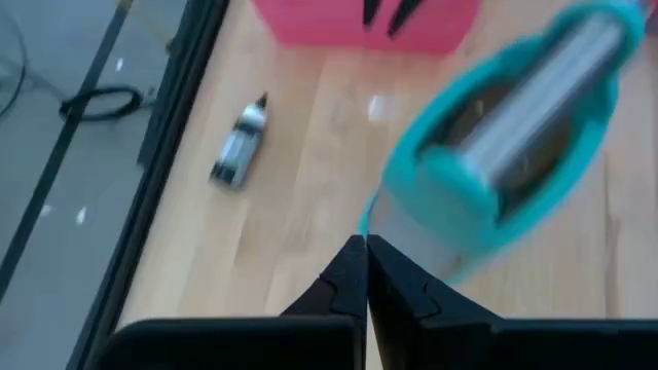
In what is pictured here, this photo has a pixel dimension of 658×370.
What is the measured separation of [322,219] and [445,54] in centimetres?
25.2

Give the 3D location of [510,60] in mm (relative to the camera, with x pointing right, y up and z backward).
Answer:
(102, 73, -189)

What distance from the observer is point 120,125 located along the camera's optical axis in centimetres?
144.1

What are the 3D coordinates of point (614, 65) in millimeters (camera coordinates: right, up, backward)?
(122, 53, -142)

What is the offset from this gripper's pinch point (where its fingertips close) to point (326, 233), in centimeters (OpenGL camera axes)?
(-1.6, -3.0, -25.3)

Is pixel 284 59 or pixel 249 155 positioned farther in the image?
pixel 284 59

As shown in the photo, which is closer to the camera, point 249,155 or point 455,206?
point 455,206

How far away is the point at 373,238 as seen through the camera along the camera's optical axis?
0.335 ft

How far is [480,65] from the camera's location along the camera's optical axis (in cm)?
19.1

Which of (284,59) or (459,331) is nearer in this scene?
(459,331)

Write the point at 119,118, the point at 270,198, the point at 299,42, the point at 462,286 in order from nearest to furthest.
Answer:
the point at 462,286 → the point at 270,198 → the point at 299,42 → the point at 119,118

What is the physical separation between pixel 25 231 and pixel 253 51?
4.969ft

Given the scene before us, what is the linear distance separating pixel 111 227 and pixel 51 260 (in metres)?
0.27

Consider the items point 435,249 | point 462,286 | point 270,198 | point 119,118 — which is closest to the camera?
point 435,249

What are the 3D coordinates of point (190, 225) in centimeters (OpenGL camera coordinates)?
(-16.2, -4.2, -38.1)

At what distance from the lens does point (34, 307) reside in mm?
1258

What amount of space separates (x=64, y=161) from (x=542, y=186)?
1.78m

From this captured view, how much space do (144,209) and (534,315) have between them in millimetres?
421

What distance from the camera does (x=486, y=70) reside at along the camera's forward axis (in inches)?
7.44

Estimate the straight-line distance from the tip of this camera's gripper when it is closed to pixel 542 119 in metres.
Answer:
0.09

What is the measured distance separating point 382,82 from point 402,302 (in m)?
0.38

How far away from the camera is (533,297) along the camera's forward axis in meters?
0.32

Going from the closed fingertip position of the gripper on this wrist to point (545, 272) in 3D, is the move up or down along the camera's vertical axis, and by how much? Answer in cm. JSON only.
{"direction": "down", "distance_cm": 6.4}

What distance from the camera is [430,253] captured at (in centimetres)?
21.9

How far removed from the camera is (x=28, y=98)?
5.063 feet

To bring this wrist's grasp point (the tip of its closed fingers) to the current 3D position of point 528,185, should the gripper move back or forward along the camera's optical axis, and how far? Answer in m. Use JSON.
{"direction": "forward", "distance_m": 0.064}

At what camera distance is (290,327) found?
0.04 m
